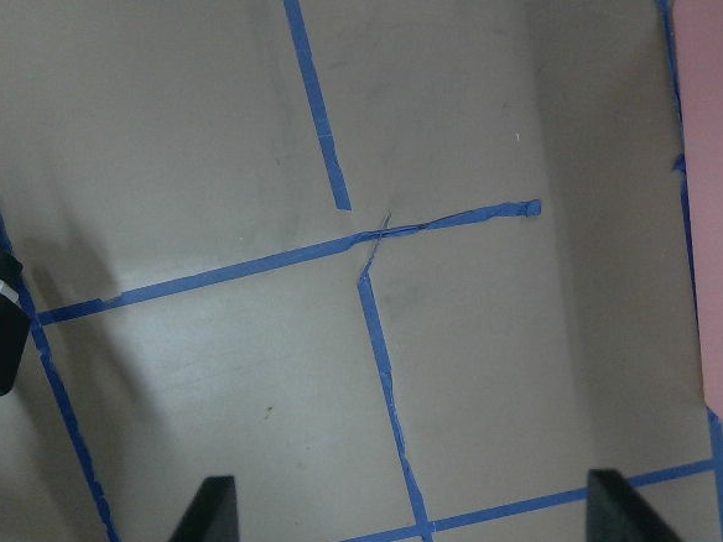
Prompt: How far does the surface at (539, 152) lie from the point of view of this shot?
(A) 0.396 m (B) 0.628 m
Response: A

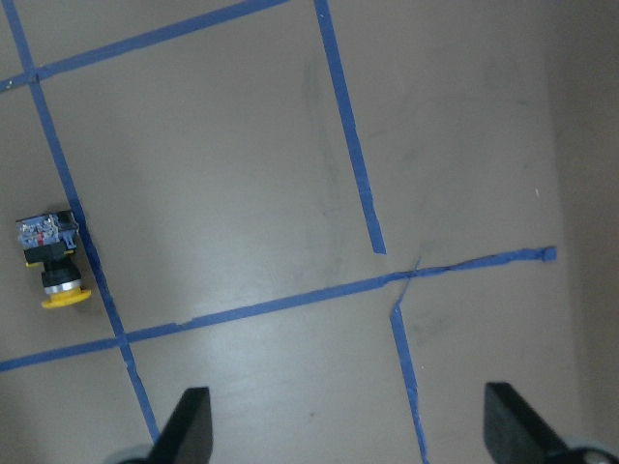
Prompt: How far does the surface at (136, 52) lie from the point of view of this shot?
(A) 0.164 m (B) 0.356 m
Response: B

